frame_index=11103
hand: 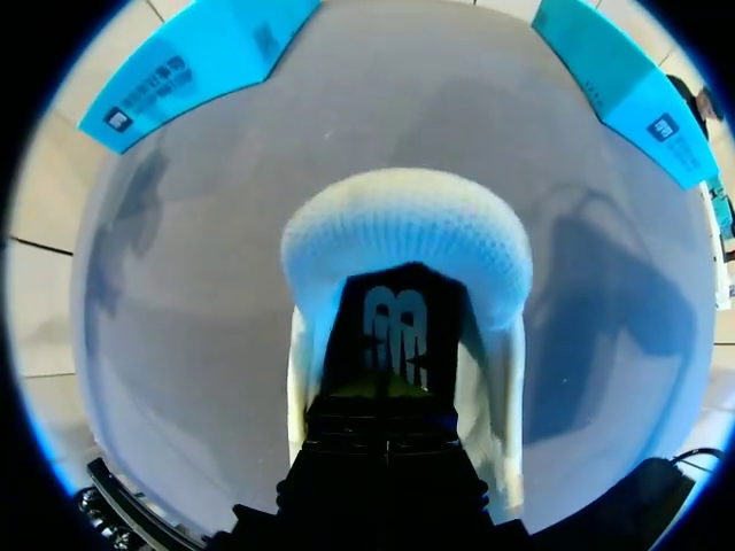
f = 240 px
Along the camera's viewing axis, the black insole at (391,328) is 0.10 meters out.
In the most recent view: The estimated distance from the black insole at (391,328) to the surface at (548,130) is 0.23 meters.
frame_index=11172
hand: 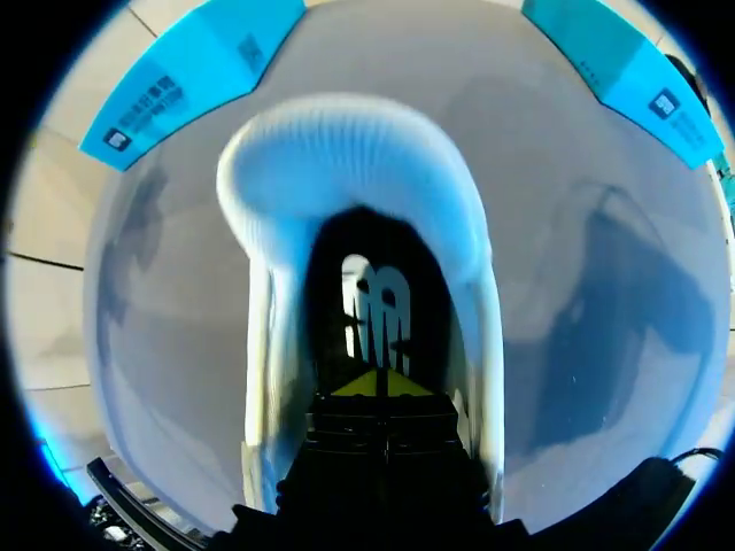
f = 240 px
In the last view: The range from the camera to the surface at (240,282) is 0.15 meters.
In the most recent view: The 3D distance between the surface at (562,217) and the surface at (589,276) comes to 0.05 meters.
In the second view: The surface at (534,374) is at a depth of 0.13 meters.
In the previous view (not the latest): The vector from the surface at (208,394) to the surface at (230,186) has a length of 0.17 meters.
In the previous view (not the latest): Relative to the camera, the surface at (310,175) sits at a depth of 0.16 meters.
